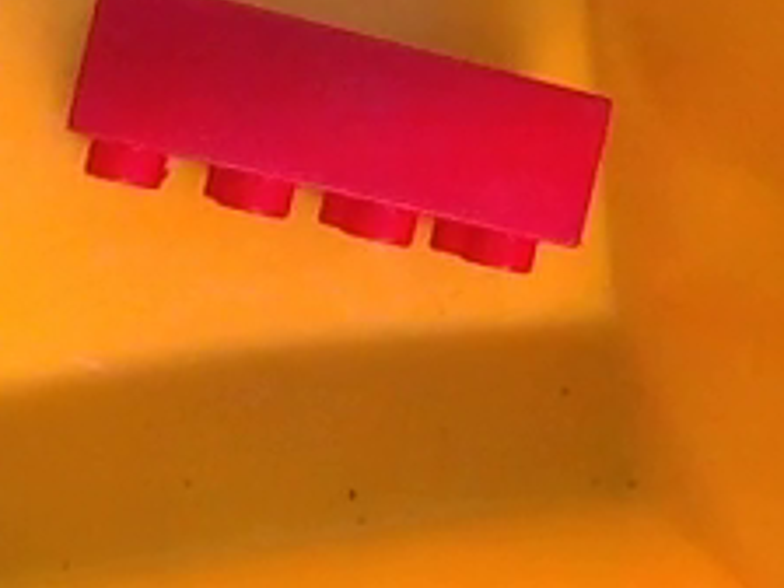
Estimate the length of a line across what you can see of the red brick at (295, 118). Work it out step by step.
Real size ≈ 6.5 cm
Opposite edges: (82, 68), (593, 188)
Size in pixels = sqrt((593 - 82)^2 + (188 - 68)^2) = 525 px
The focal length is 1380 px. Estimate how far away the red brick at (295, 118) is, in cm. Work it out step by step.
Depth = focal length * real size / size in pixels = 1380 * 6.5 / 525 = 17.1 cm
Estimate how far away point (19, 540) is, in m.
0.187
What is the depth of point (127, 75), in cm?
16.2
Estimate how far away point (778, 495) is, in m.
0.161
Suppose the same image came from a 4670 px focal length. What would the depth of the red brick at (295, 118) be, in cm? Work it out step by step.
Depth = focal length * real size / size in pixels = 4670 * 6.5 / 525 = 57.8 cm
